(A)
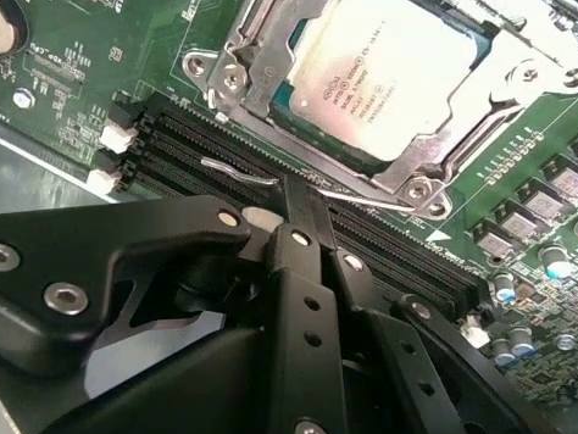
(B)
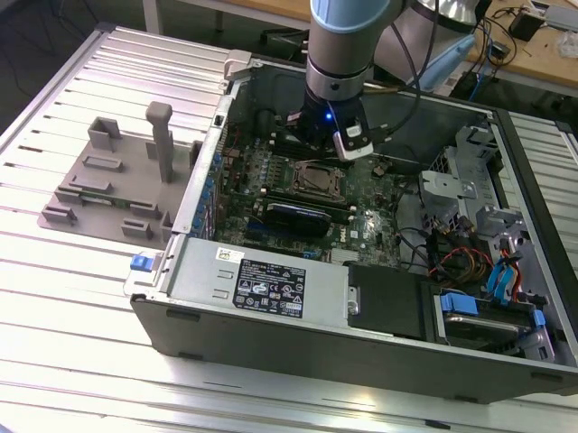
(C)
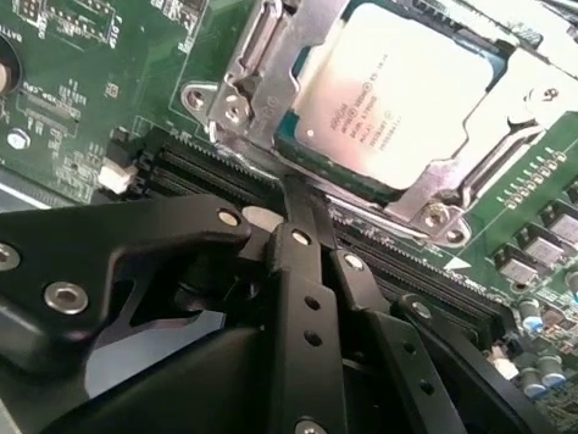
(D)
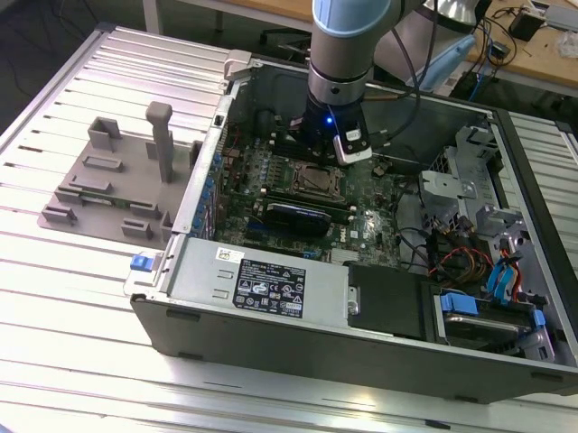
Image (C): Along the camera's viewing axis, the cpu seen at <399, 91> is 5.1 in out.
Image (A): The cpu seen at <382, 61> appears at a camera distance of 5.4 in.
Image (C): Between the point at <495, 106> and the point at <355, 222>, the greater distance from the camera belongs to the point at <355, 222>.
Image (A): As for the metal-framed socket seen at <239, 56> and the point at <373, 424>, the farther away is the metal-framed socket seen at <239, 56>.
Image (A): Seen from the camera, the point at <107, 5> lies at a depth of 5.8 in.
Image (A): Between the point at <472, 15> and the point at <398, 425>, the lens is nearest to the point at <398, 425>.
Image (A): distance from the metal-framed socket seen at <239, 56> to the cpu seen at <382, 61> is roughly 1.7 in
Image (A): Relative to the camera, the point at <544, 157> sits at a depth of 6.1 in.
